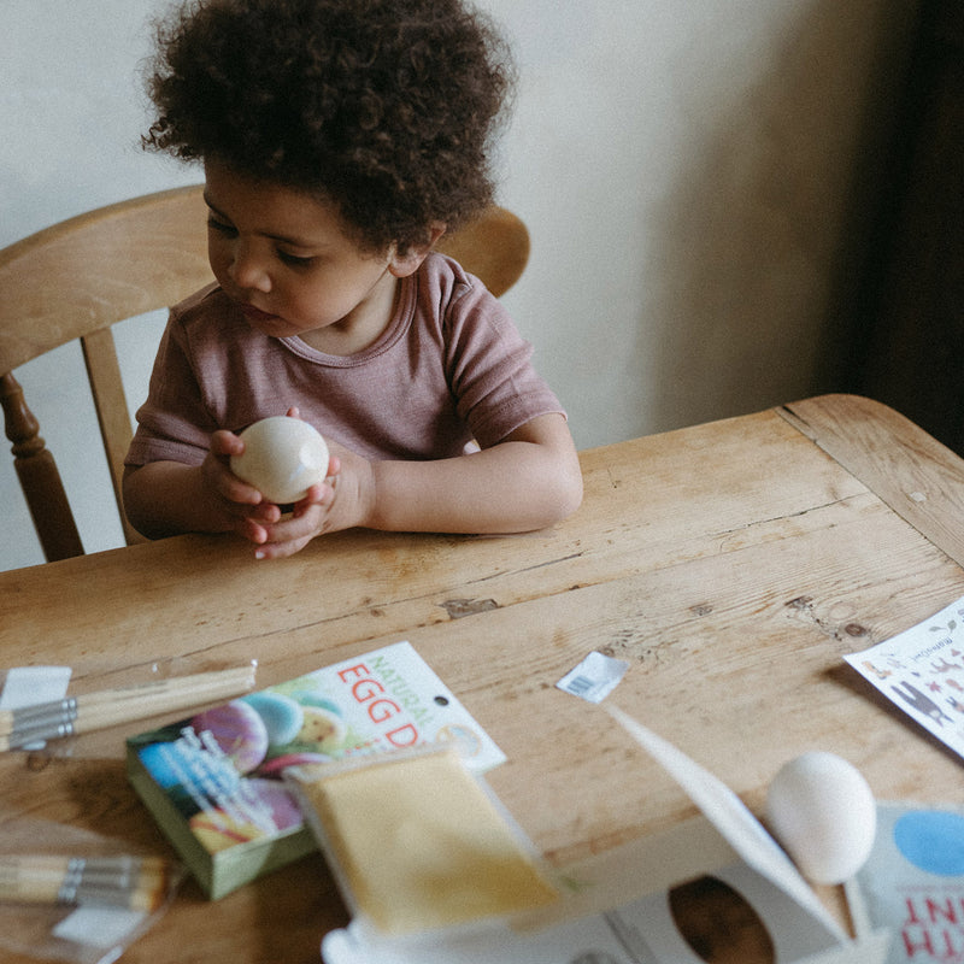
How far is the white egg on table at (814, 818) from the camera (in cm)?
47.9
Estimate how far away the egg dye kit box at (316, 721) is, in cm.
52.1
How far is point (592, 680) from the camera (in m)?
0.603
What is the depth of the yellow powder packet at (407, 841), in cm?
46.9
